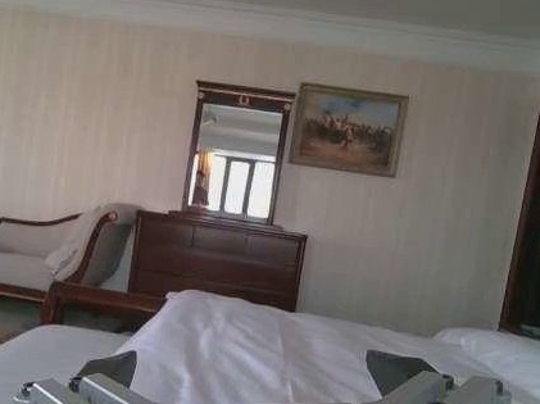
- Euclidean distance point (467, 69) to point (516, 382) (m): 2.9
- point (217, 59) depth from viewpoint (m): 3.8
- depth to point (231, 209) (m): 3.7
